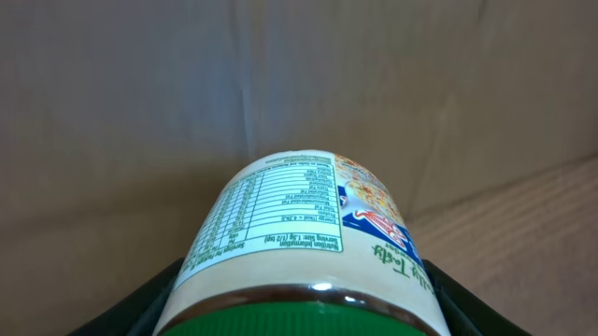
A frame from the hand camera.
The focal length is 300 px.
Is the point at column 481, row 229 farther from the camera than the point at column 83, row 287, or is it the other way around?
The point at column 481, row 229, it's more distant.
Which of the point at column 69, row 14 and the point at column 221, row 101 is at the front, depth-wise?
The point at column 69, row 14 is nearer the lens.
How far does the camera sit from the point at column 27, row 285 (inches)?
Close to 7.0 inches.
Please tell me the depth of the point at column 520, row 183 as seen from the camera. In inches, please.
That's 12.9 inches.
What's the depth of the point at column 25, row 202 in this frame (inches)?
5.8 inches from the camera.
Work out how far the point at column 27, row 285 is from the point at column 25, row 202. In inches, please.
Approximately 2.6 inches.
